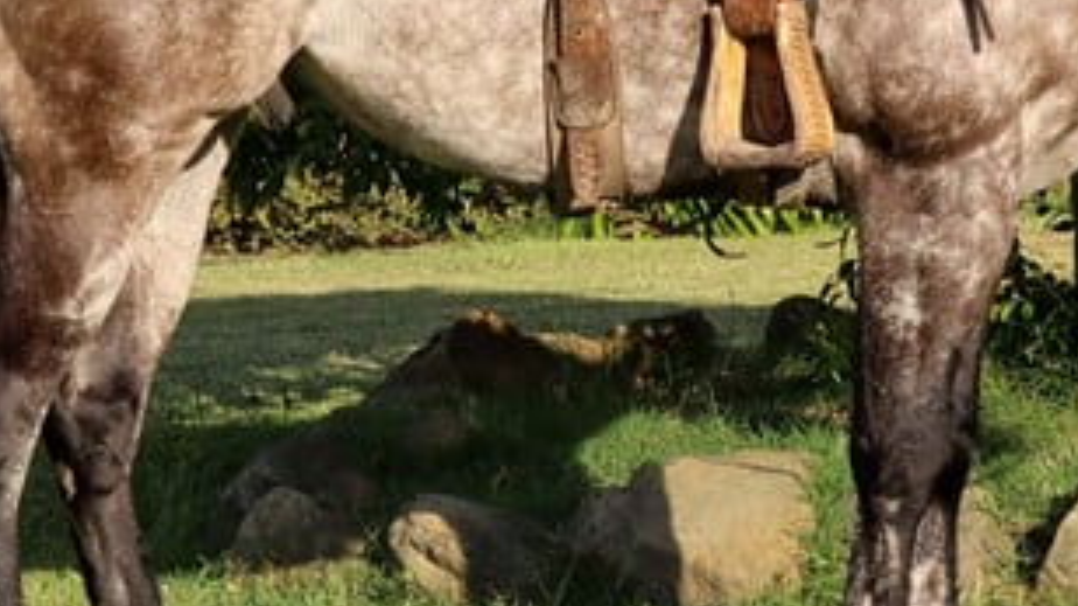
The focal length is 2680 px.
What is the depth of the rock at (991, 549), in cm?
649.2
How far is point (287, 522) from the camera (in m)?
6.836
